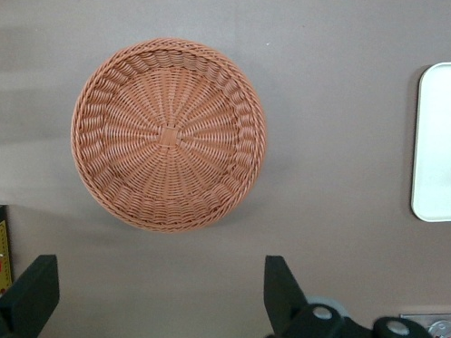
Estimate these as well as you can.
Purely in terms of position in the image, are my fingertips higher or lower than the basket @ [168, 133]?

The fingertips are lower in the image.

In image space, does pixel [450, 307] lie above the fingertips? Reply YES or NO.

NO.

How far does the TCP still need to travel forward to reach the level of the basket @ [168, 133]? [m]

0.410 m along the approach axis.

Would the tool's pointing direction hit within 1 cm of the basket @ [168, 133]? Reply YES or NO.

NO

